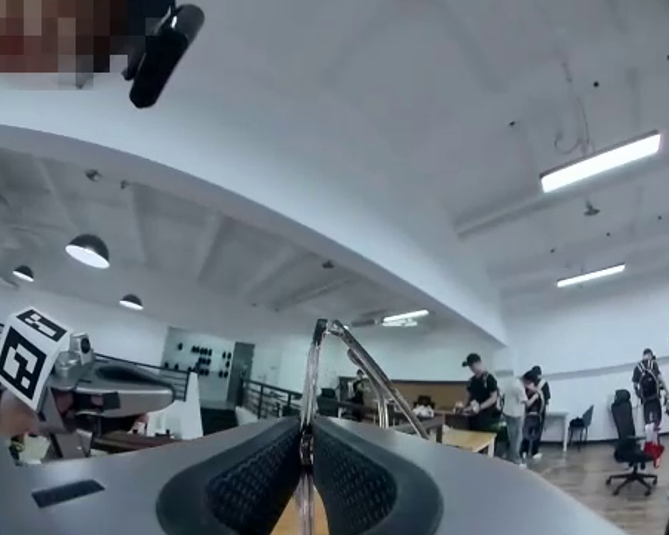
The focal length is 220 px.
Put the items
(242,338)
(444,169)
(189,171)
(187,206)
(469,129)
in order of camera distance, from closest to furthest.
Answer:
(189,171) → (469,129) → (444,169) → (187,206) → (242,338)

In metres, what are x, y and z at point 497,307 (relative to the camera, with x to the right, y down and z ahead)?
(3.376, 0.709, 4.097)

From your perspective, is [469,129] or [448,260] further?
[448,260]

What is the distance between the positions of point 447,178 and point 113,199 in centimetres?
530.2

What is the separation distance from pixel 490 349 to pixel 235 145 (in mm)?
5937

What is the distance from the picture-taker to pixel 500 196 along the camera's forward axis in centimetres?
275.8

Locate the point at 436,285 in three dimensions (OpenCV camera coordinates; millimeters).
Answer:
(1075, 164, 2275)

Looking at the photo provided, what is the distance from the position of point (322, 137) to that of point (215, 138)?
936 mm

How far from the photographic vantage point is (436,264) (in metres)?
2.437

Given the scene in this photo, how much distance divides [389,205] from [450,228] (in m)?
1.539

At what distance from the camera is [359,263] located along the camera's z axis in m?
1.690

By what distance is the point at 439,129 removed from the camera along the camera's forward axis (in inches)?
85.97

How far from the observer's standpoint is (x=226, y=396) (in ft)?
19.003

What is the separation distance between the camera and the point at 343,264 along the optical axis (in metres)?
1.713

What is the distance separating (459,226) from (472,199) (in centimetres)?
45.3

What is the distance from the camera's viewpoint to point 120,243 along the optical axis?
411.4 centimetres

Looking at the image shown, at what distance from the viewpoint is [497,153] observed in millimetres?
2256

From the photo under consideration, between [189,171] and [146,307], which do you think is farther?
[146,307]

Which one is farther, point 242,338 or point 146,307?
point 242,338

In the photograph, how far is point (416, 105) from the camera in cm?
201.3

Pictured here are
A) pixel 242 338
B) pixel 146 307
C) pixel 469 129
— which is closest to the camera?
pixel 469 129

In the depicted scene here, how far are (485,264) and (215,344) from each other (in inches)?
291.36

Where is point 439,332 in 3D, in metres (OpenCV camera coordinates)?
(2.824, 1.651, 5.550)
